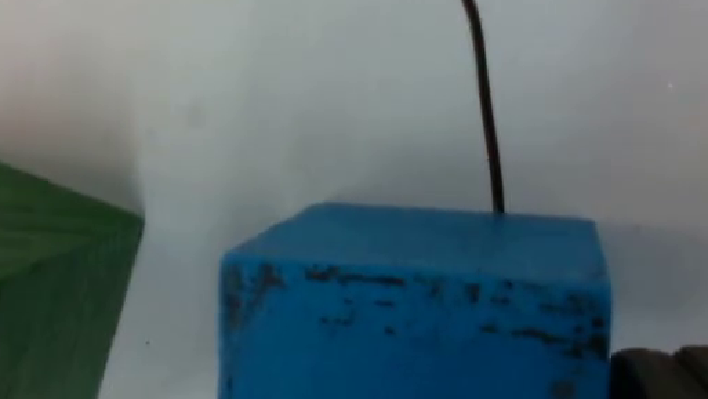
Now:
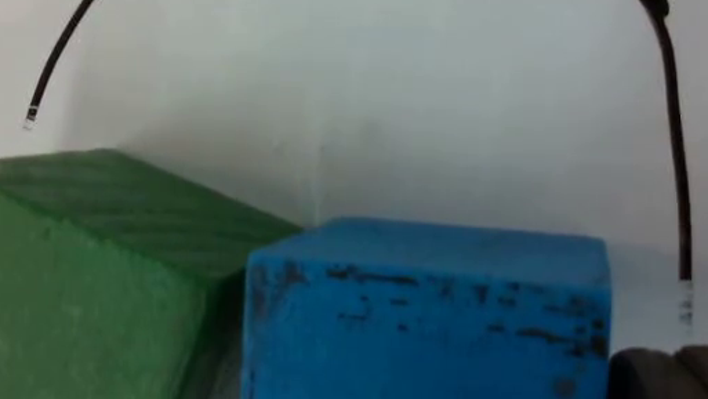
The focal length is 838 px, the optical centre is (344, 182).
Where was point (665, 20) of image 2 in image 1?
out of view
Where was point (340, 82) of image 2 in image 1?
[164, 64]
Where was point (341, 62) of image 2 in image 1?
[164, 44]
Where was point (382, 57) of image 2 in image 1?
[204, 37]
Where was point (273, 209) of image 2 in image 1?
[104, 195]
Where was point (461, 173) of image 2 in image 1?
[287, 154]
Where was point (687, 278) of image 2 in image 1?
hidden
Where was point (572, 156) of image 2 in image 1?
[392, 135]
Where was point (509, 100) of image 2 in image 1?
[330, 79]
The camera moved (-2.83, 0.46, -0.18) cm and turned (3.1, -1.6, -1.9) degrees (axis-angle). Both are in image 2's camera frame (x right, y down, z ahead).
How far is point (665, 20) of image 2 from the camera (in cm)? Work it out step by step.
Match in image 1: out of view, so can't triangulate
Depth by eye ≈ 14.8 cm
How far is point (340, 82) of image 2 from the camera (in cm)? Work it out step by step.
Match in image 1: (164, 64)
Lens distortion: small
With the camera's turn undone = (164, 64) rotated by (-3.1, 1.6, 1.9) degrees = (193, 105)
Disparity in x = 193 - 340 = -147 px
Pixels from centre = 193 - 344 = -151 px
Depth = (focal length × move right - pixels from centre × move ahead) / disparity = (838 × (-2.83) - (-151) × (-0.18)) / (-147) = (-2371.54 - 27.18) / (-147) = -2398.72 / (-147) = 16.3 cm
